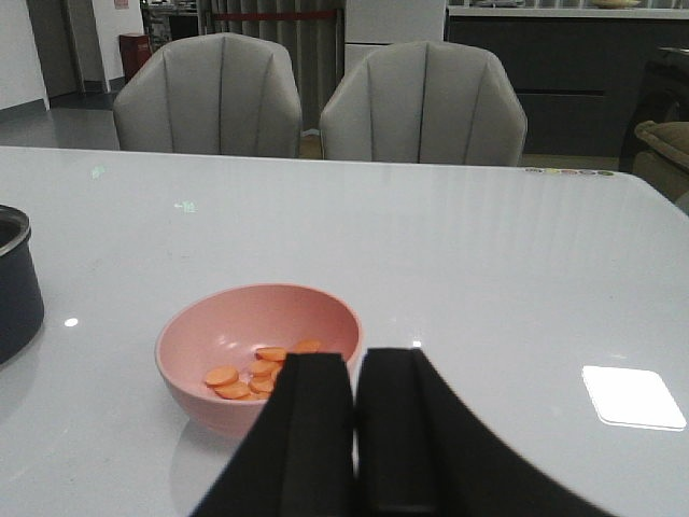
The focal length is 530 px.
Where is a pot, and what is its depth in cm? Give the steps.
Location: (19, 293)
Edge pixels: (22, 212), (22, 348)
Size in pixels = 348 - 212 = 136 px
Actual size ≈ 11.1 cm
Distance = focal length * actual size / size in pixels = 530 * 11.1 / 136 = 43.3 cm
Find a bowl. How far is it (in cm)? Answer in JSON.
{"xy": [221, 329], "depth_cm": 40.9}
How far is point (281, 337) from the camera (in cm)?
42.0
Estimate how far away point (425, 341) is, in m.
0.443
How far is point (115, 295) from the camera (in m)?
0.511
